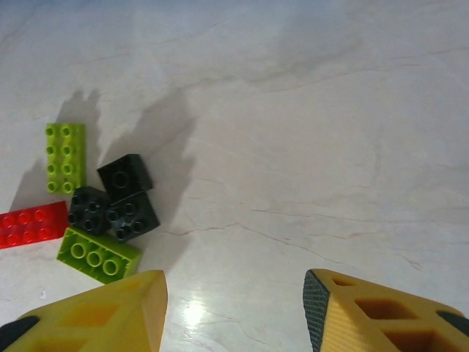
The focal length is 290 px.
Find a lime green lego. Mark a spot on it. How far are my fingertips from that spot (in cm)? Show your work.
Where the fingertips would meet: at (235, 285), depth: about 9.3 cm
Lime green lego: at (64, 158), depth: about 25.1 cm
Ahead = object depth - fingertip depth = 25.1 - 9.3 = 15.8 cm
Right of the fingertips: about -14.8 cm
Down from the fingertips: about -5.2 cm
Distance = sqrt(ahead^2 + right^2 + down^2) = sqrt(15.8^2 + (-14.8)^2 + (-5.2)^2) = 22.3 cm
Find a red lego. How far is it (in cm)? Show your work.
Pixel: (26, 226)
Edge pixels: (29, 208), (36, 242)
Size in pixels = sqrt((36 - 29)^2 + (242 - 208)^2) = 35 px
Actual size: about 3.0 cm
Depth = focal length * actual size / size in pixels = 290 * 3.0 / 35 = 24.9 cm
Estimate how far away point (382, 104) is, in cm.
22.0
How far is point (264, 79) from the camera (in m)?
0.232
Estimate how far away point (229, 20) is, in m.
0.232
